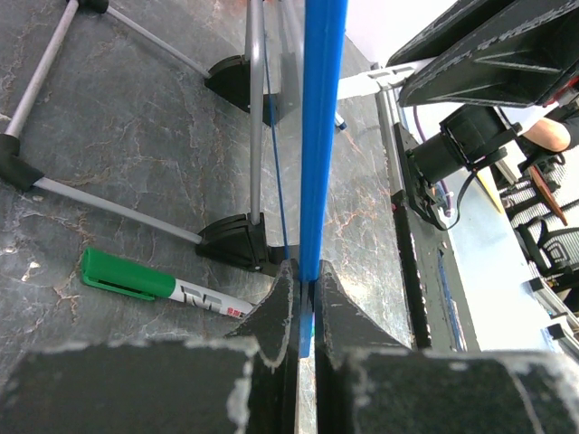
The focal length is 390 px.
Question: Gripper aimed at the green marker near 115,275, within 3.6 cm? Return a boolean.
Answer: false

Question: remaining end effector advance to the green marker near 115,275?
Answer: That'd be 0.009 m.

